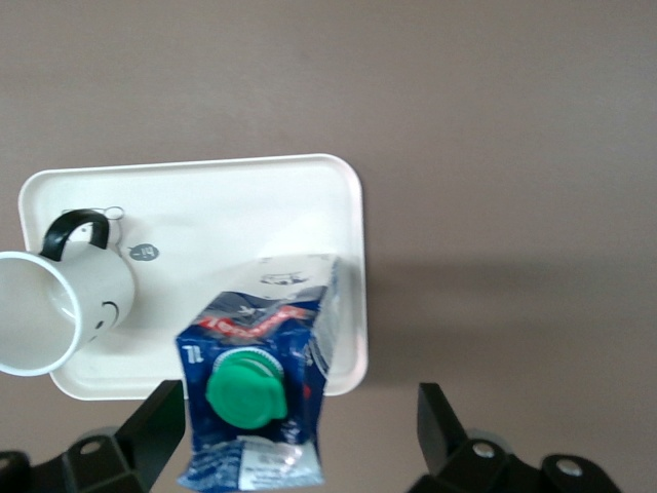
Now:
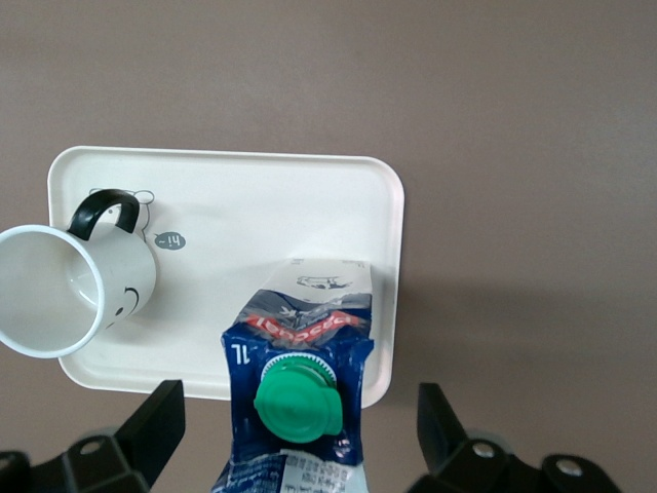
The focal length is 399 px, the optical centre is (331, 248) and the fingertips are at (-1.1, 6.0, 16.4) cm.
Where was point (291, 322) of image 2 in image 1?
[246, 320]
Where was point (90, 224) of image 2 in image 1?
[60, 245]
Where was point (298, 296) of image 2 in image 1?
[258, 294]
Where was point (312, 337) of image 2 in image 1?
[262, 332]
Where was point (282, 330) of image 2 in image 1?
[236, 328]
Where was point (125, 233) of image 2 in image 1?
[99, 250]
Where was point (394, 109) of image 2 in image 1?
[343, 105]
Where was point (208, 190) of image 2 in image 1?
[175, 200]
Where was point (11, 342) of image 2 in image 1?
[1, 364]
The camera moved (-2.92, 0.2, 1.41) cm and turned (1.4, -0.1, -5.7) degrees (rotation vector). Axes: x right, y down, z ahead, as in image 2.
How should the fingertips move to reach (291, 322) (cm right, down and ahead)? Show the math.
Match in image 1: (246, 320)
Lens distortion: small
Without the rotation = (246, 320) rotated by (-1.4, 0.1, 5.7) degrees = (239, 321)
Parallax in x = 239 − 291 = -52 px
Pixels from centre = 239 − 331 = -92 px
Depth = (focal length × move right − pixels from centre × move ahead) / parallax = (399 × (-2.92) − (-92) × 1.41) / (-52) = (-1165.08 − (-129.72)) / (-52) = -1035.36 / (-52) = 19.9 cm
Right of the camera = (x − centre x) × depth / focal length = (291 − 331) × 19.9 / 399 = -2.0 cm
Down from the camera = (y − centre y) × depth / focal length = (322 − 248) × 19.9 / 399 = 3.7 cm
Offset = (right, down, depth) − fingertips = (-2.0, 3.7, 19.9) − (-1.1, 6.0, 16.4) = (-0.9, -2.3, 3.5) cm
Would closing now pinch that exact spot? no
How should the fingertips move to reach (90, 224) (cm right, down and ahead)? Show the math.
Match in image 1: (60, 245)
Lens distortion: small
Without the rotation = (60, 245) rotated by (-1.4, 0.1, 5.7) degrees = (62, 228)
Parallax in x = 62 − 90 = -28 px
Pixels from centre = 62 − 331 = -269 px
Depth = (focal length × move right − pixels from centre × move ahead) / parallax = (399 × (-2.92) − (-269) × 1.41) / (-28) = (-1165.08 − (-379.29)) / (-28) = -785.79 / (-28) = 28.1 cm
Right of the camera ≈ -17.1 cm
Down from the camera ≈ -1.7 cm
Offset = (right, down, depth) − fingertips = (-17.1, -1.7, 28.1) − (-1.1, 6.0, 16.4) = (-16.0, -7.7, 11.7) cm
Would closing now pinch that exact spot? no
